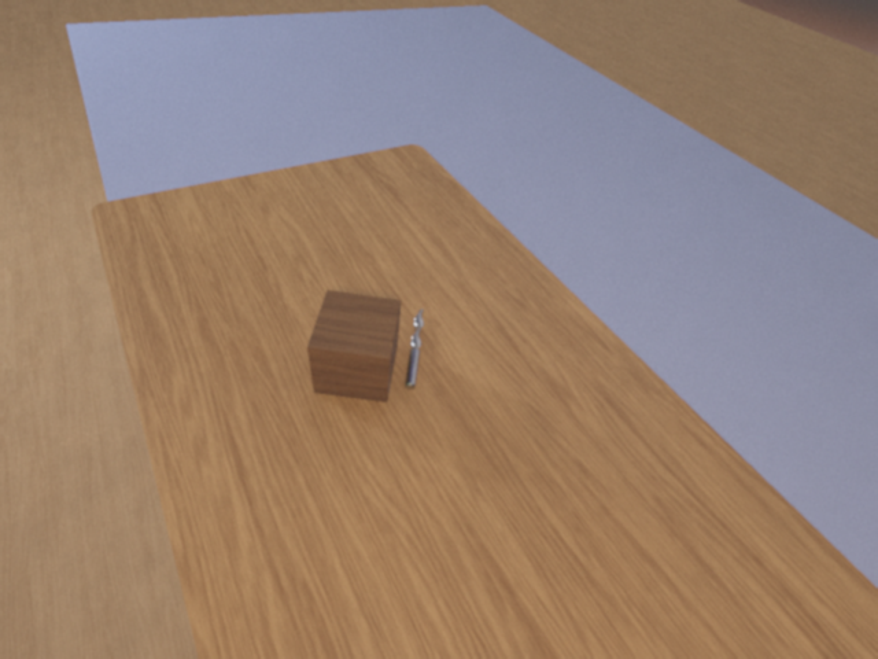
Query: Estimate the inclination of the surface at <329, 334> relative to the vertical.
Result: 90 deg
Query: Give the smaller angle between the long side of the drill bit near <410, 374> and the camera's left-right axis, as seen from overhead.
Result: 85 deg
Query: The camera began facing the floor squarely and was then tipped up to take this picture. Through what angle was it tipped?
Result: 42 deg
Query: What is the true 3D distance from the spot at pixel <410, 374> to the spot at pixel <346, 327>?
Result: 5.8 cm
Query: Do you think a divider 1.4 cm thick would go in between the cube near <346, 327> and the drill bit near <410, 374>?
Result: no
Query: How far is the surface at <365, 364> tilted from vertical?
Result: 0 deg
